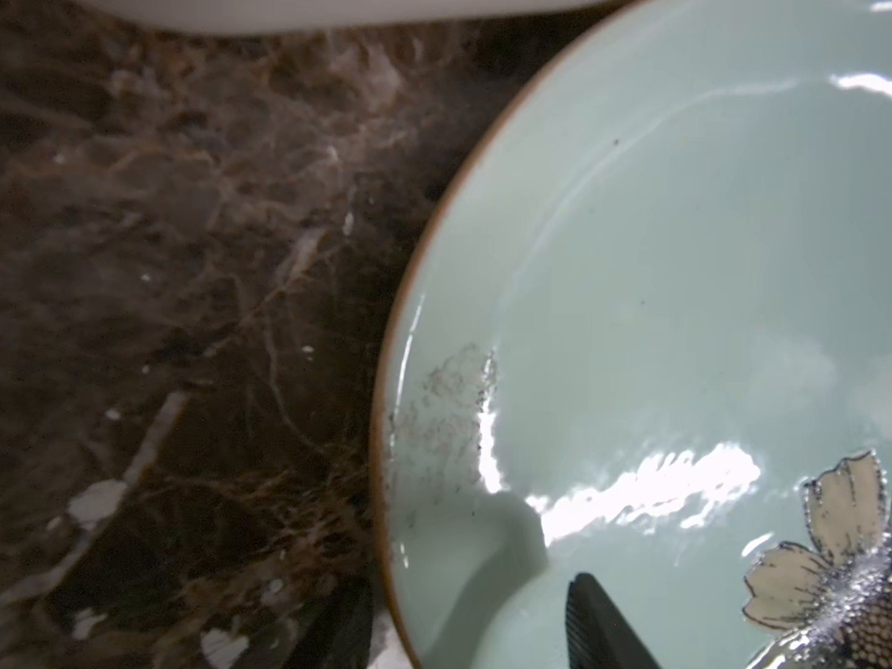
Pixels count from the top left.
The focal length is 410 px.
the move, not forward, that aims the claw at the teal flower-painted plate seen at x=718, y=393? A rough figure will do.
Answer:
right 69 millimeters and up 32 millimeters
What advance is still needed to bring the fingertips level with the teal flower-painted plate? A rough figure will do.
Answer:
around 34 millimeters
